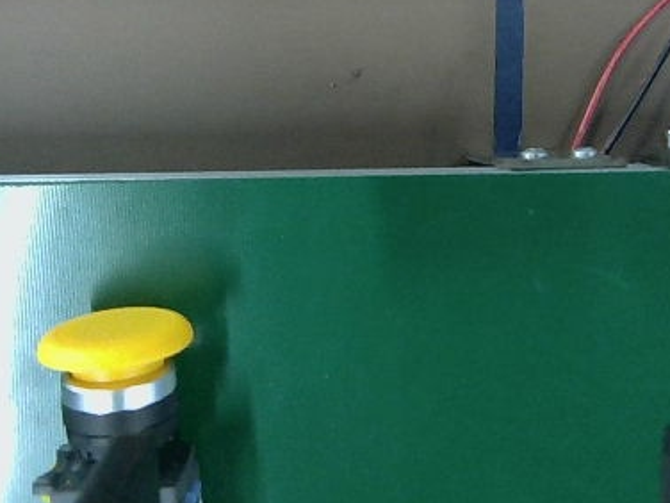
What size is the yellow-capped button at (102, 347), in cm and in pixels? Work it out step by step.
Real size ≈ 4.0 cm
Endpoints: (37, 354), (192, 339)
Size in pixels = √((192 − 37)² + (354 − 339)²) = 156 px
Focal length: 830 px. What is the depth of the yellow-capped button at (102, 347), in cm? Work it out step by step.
Depth = focal length × real size ÷ size in pixels = 830 × 4.0 ÷ 156 = 21.3 cm
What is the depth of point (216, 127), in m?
0.30
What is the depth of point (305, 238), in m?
0.23
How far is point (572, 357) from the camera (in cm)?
23.4
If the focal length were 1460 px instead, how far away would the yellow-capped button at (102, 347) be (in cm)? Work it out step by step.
Depth = focal length × real size ÷ size in pixels = 1460 × 4.0 ÷ 156 = 37.4 cm
